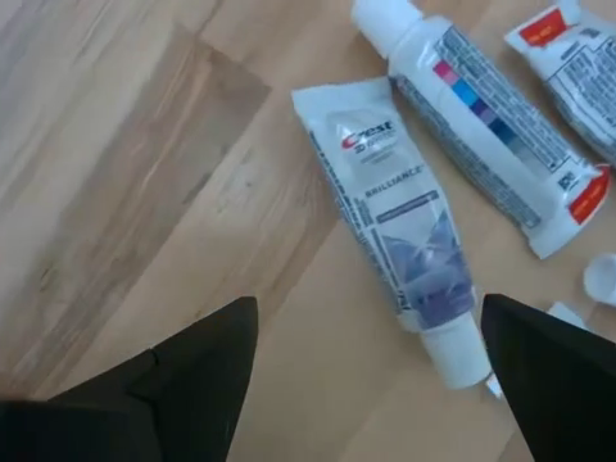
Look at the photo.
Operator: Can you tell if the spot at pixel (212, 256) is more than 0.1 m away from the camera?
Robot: yes
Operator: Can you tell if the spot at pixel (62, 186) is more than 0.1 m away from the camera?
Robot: yes
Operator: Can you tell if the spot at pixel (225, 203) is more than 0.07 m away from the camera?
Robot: yes
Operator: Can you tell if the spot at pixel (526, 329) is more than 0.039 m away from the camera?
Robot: yes
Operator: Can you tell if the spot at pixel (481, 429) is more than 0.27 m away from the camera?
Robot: no
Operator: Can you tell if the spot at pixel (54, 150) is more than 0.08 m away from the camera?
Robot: yes
